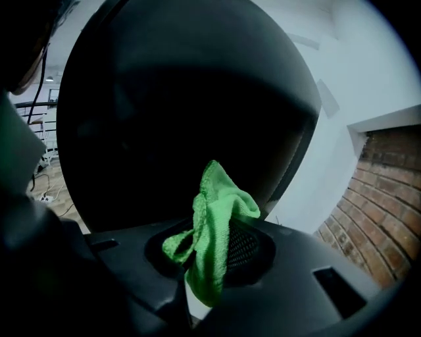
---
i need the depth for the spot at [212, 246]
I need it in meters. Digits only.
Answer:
0.073
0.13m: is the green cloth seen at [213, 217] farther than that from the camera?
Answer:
Nope.
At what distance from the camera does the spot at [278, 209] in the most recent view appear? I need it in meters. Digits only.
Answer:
0.510
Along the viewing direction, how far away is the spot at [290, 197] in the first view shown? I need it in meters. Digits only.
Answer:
0.477
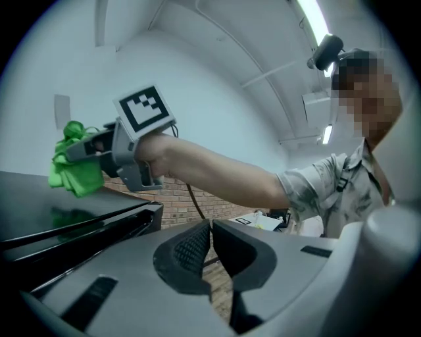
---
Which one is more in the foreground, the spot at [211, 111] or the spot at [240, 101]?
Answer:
spot at [211, 111]
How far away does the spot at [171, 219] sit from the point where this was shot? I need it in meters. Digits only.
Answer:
0.906
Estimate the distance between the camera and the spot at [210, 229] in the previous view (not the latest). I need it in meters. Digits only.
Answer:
0.079
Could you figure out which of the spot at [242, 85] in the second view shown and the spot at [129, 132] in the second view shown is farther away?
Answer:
spot at [242, 85] in the second view shown
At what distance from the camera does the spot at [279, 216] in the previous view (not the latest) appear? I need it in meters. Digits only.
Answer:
0.498
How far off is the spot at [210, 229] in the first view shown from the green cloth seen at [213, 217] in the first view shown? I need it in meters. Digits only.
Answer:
0.011
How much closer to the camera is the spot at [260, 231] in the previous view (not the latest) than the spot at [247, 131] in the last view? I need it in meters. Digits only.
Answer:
1.529
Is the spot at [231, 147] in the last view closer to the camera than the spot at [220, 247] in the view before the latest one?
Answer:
Nope.
